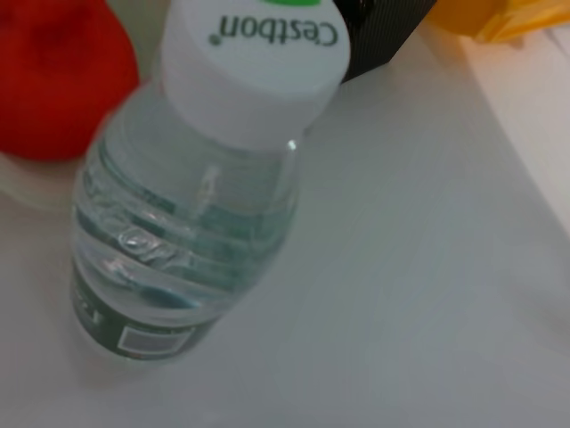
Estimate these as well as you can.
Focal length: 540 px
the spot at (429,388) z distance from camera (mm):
278
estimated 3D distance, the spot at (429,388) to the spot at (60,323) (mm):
180
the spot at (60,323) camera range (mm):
230
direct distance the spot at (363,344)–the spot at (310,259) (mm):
51
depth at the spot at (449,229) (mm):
327
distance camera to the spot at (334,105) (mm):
336
